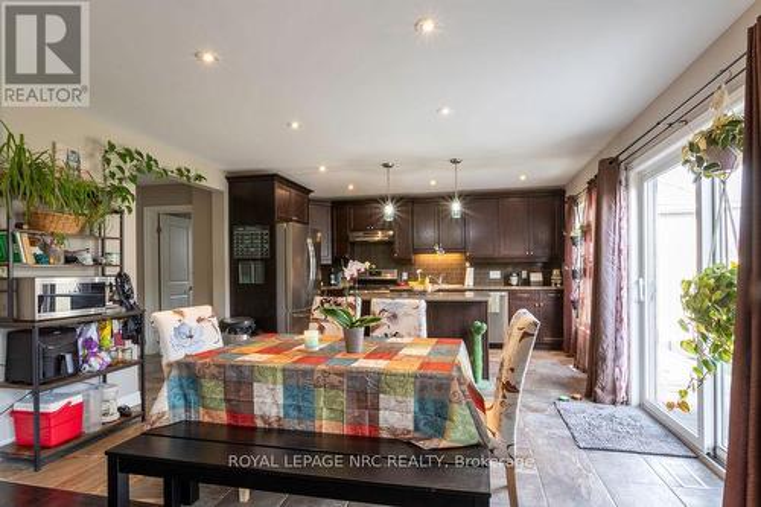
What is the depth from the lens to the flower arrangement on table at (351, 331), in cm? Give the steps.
Opposite edges: (322, 307), (379, 322)
Real span parallel to the image plane ≈ 31.2 cm
Span in pixels = √((379 - 322)² + (322 - 307)²) = 59 px
Focal length ≈ 390 px
Depth = focal length · real span / span in pixels = 390 · 31.2 / 59 = 206.2 cm
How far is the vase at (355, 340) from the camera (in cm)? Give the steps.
Opposite edges: (354, 327), (354, 353)
Real span parallel to the image plane ≈ 13.8 cm
Span in pixels = 353 - 327 = 26 px
Depth = focal length · real span / span in pixels = 390 · 13.8 / 26 = 207.0 cm
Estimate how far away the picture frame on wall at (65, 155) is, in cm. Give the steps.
Opposite edges: (52, 142), (81, 172)
Real span parallel to the image plane ≈ 31.0 cm
Span in pixels = √((81 - 52)² + (172 - 142)²) = 42 px
Depth = focal length · real span / span in pixels = 390 · 31.0 / 42 = 287.9 cm
